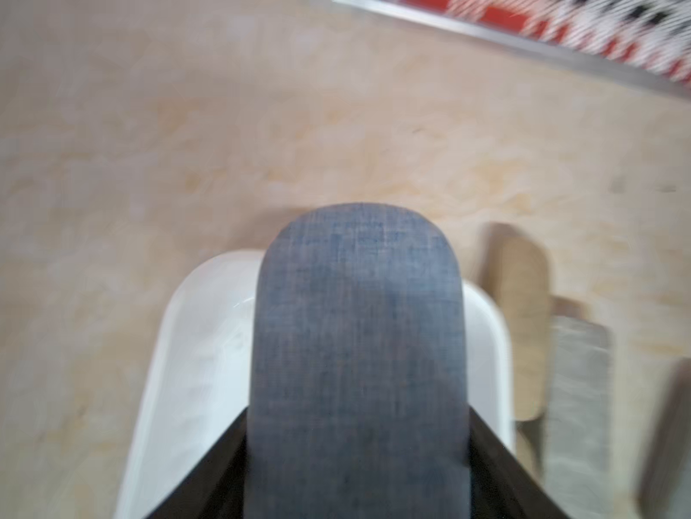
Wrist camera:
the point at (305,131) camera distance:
31 centimeters
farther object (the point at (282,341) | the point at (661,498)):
the point at (661,498)
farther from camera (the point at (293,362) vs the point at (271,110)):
the point at (271,110)
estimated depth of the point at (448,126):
33 centimeters
